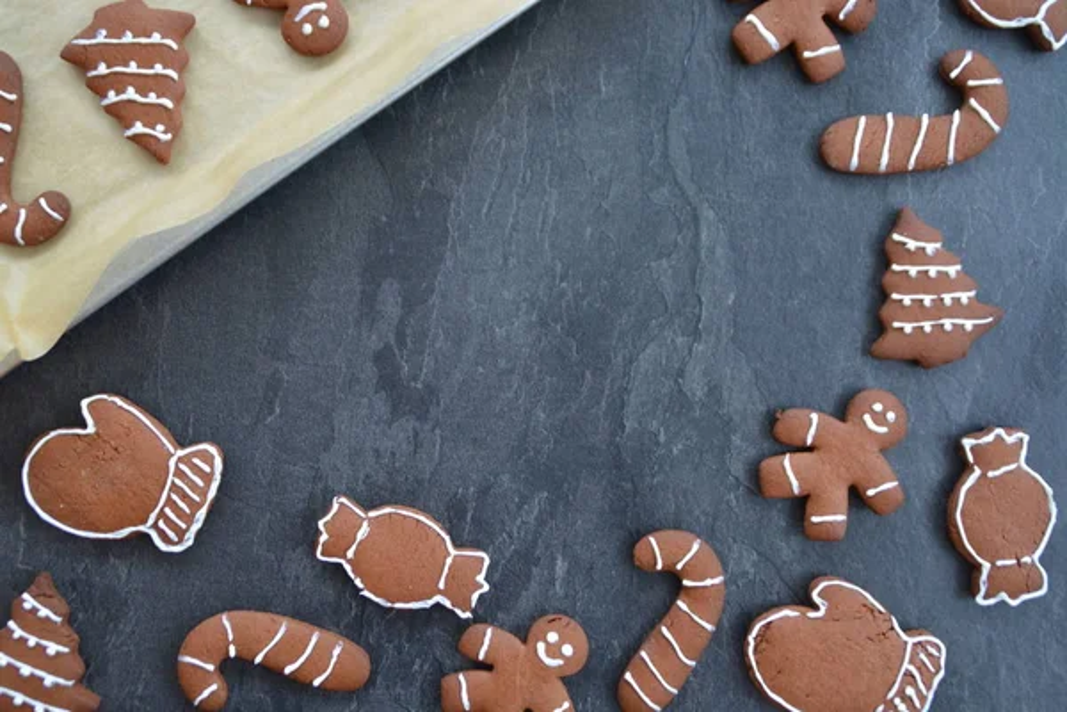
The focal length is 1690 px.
Give me the depth of the gingerbread tree cookie at (927,299).
a: 0.34 m b: 0.19 m c: 0.61 m d: 1.12 m

c

Depth reading at the candy cane cookie at (925,129)?
a: 1.16 m b: 2.15 m c: 0.62 m

c

Where along the depth axis is the gingerbread cookie at (121,477), counting from the camera?
a: 0.58 m b: 2.43 m c: 1.19 m

a

What is the true 3D distance from the gingerbread cookie at (121,477) to the candy cane cookie at (925,129)?
a: 0.68 m b: 0.31 m

b

Depth of point (18,461) from the viewer?
a: 0.24 m b: 0.58 m c: 0.38 m d: 0.90 m

b

the depth at point (244,169)?
a: 0.57 m b: 2.96 m c: 0.99 m d: 1.72 m

a

